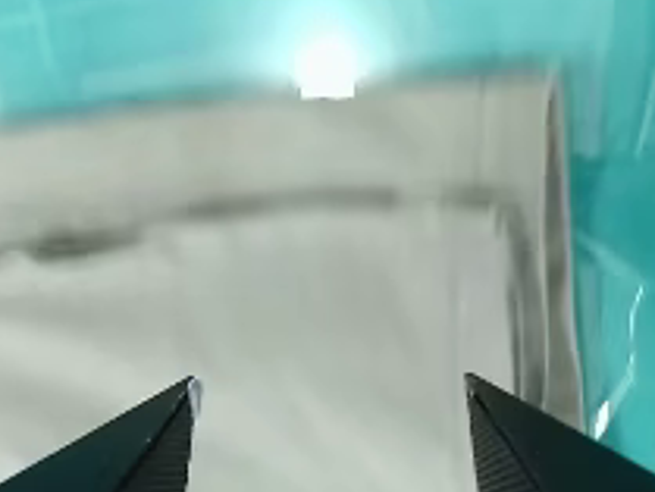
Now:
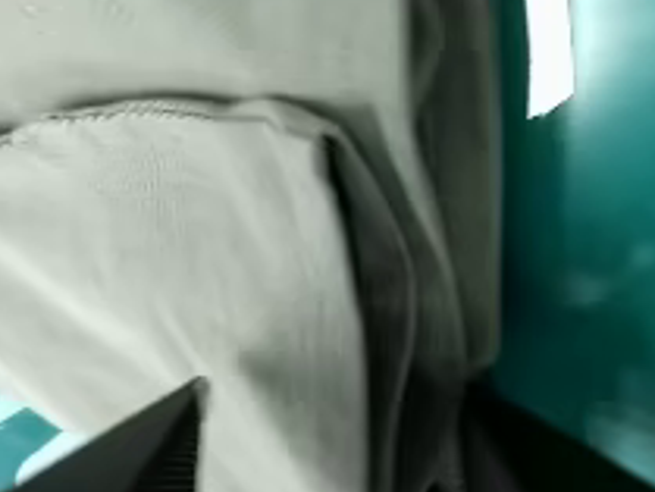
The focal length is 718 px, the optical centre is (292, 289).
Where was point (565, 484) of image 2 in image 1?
on the gripper
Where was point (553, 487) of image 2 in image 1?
on the gripper
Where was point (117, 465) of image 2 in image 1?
on the gripper
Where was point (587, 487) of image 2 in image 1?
on the gripper
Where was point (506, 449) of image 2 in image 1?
on the gripper
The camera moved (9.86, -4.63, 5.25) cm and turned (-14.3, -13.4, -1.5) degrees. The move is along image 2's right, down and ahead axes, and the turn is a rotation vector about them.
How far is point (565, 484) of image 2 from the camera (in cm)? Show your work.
In image 1: it moves with the camera, so can't triangulate
Estimated depth ≈ 11.1 cm
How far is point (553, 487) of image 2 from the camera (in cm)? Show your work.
In image 1: it moves with the camera, so can't triangulate
Estimated depth ≈ 11.2 cm
